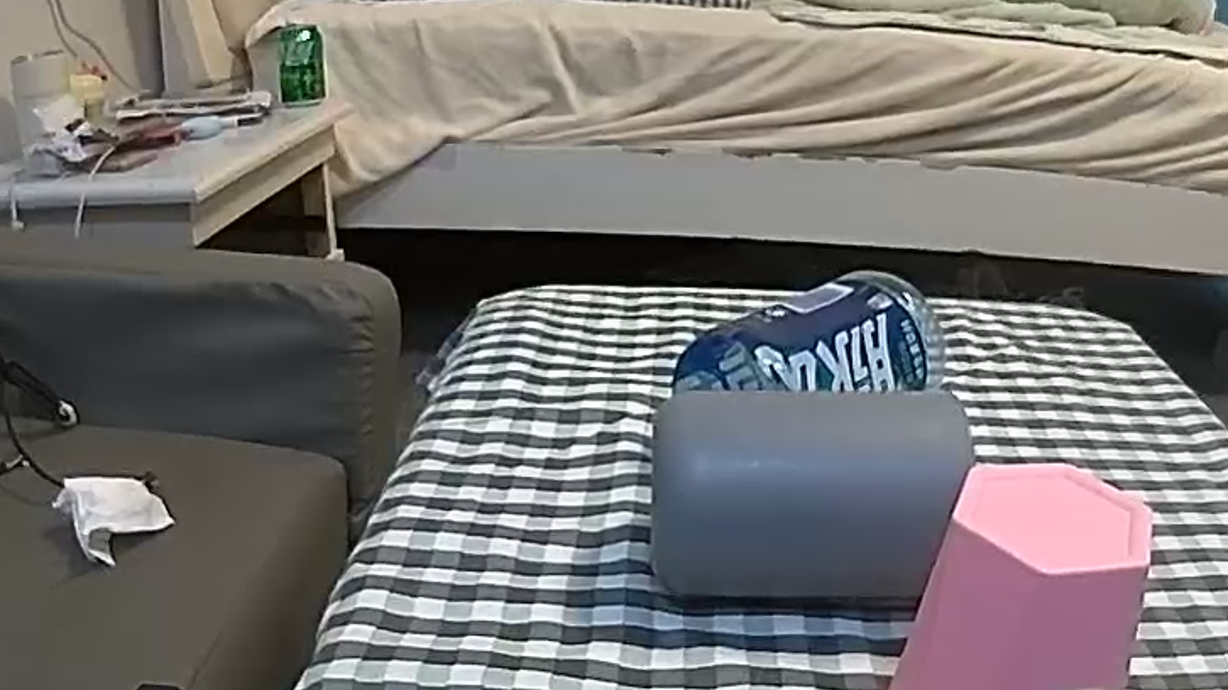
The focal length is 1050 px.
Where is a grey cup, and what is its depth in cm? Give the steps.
Position in the image: (807, 494)
Edge pixels: (812, 393), (812, 607)
Size in the image = 607 - 393 = 214 px
Physical size ≈ 7.1 cm
Distance from the camera = focal length * physical size / size in the image = 1050 * 7.1 / 214 = 34.8 cm
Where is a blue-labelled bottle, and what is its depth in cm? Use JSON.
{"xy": [807, 352], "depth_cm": 39.4}
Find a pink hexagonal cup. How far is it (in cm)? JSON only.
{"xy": [1003, 672], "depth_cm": 21.9}
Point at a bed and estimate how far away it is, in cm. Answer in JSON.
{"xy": [826, 95], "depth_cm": 147.1}
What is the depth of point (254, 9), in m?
1.58
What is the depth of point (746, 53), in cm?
146.8
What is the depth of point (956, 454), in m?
0.32
